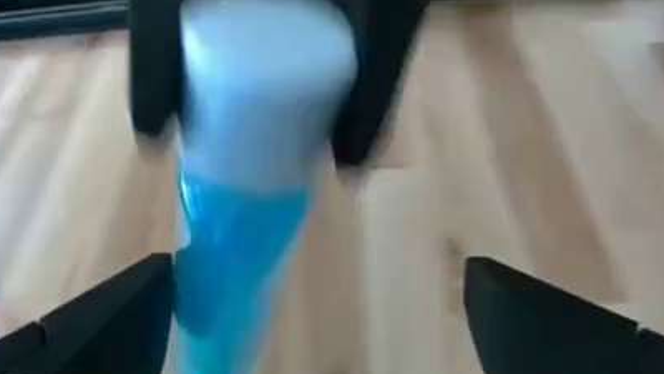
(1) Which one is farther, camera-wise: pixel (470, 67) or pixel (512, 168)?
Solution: Pixel (470, 67)
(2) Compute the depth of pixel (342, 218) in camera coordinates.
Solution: 32.7 cm
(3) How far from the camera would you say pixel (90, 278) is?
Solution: 30.6 cm
